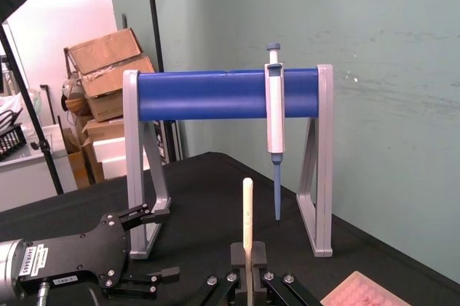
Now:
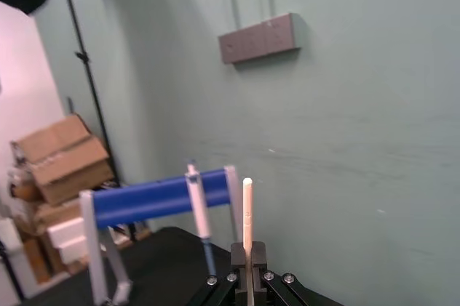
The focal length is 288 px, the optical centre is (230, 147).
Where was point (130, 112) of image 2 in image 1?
[186, 29]
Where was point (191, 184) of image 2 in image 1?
[270, 78]
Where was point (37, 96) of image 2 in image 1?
[93, 9]
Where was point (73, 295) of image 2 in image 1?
[107, 200]
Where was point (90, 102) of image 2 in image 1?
[145, 18]
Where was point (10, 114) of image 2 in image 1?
[67, 25]
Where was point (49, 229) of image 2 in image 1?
[94, 143]
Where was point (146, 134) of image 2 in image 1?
[201, 56]
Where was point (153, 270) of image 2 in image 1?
[196, 192]
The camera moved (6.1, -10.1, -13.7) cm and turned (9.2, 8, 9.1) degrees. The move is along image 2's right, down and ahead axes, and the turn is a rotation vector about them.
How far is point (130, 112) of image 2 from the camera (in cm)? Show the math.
In image 1: (186, 29)
Lens distortion: small
Corrected for the turn = (186, 29) rotated by (-9.2, -8, -9.1) degrees = (133, 88)
Parallax in y = 88 - 112 = -24 px
Pixels from centre = 88 - 147 = -59 px
Depth = (focal length * move down - pixels from centre * move ahead) / parallax = (288 * (-10.1) - (-59) * (-13.7)) / (-24) = (-2908.8 - 808.3) / (-24) = -3717.1 / (-24) = 154.9 cm
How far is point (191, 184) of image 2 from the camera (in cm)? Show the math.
In image 1: (270, 78)
Lens distortion: small
Corrected for the turn = (270, 78) rotated by (-9.2, -8, -9.1) degrees = (222, 124)
Parallax in y = 124 - 184 = -60 px
Pixels from centre = 124 - 147 = -23 px
Depth = (focal length * move down - pixels from centre * move ahead) / parallax = (288 * (-10.1) - (-23) * (-13.7)) / (-60) = (-2908.8 - 315.1) / (-60) = -3223.9 / (-60) = 53.7 cm
